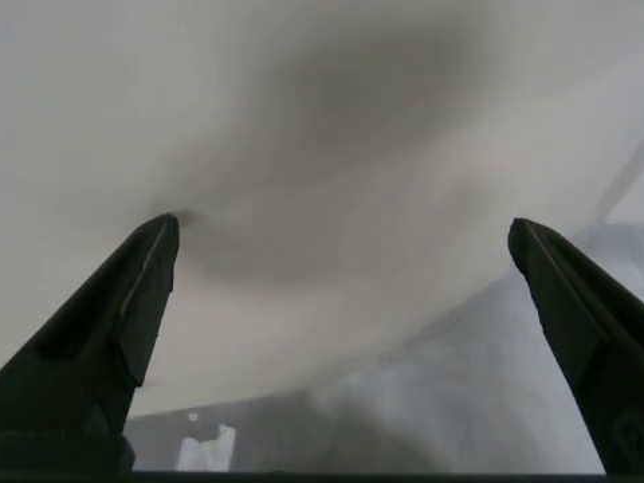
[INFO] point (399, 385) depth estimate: 0.681 m.
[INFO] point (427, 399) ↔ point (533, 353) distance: 0.166 m.
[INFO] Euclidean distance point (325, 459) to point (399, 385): 0.167 m.
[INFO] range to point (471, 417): 0.631 m.
